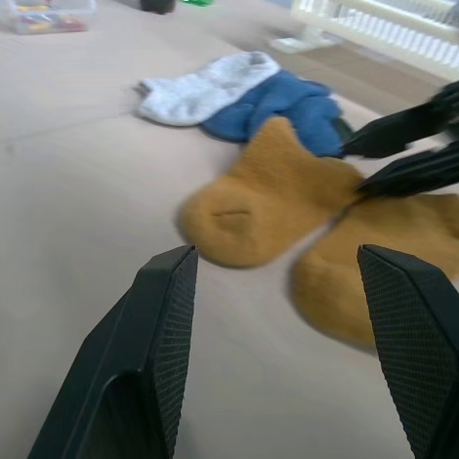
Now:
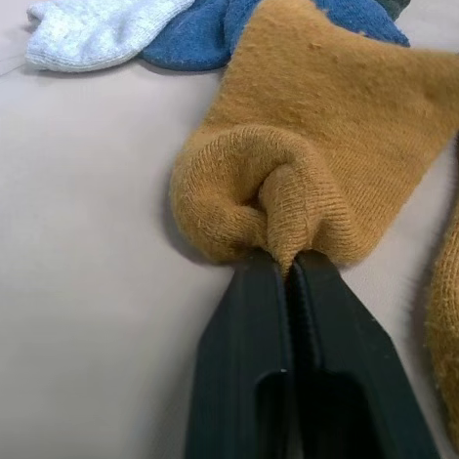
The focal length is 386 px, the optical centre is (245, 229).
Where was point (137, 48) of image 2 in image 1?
[199, 120]
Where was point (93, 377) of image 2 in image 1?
[164, 247]
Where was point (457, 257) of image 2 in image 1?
[319, 245]
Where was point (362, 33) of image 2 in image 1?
[320, 145]
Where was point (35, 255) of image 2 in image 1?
[141, 202]
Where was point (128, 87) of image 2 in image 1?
[190, 139]
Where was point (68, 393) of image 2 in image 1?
[154, 250]
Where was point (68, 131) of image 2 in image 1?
[157, 153]
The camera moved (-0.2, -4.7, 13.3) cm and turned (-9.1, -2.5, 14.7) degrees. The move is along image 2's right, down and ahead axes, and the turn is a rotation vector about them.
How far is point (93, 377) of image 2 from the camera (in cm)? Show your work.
Same point in image 1: (164, 247)
Lens distortion: small
With the camera's turn undone = (164, 247) rotated by (9.1, 2.5, -14.7) degrees = (181, 204)
Disparity in y = 204 - 377 = -173 px
Pixels from centre = 204 - 229 = -25 px
Depth = (focal length * move down - pixels from centre * move ahead) / disparity = (386 * (-4.7) - (-25) * 13.3) / (-173) = (-1814.2 - (-332.5)) / (-173) = -1481.7 / (-173) = 8.6 cm
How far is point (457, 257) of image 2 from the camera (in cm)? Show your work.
Same point in image 1: (319, 245)
Lens distortion: small
With the camera's turn undone = (319, 245) rotated by (9.1, 2.5, -14.7) degrees = (331, 162)
Disparity in x = 331 - 457 = -126 px
Pixels from centre = 331 - 245 = 86 px
Depth = (focal length * move right - pixels from centre * move ahead) / disparity = (386 * (-0.2) - 86 * 13.3) / (-126) = (-77.2 - 1143.8) / (-126) = -1221 / (-126) = 9.7 cm
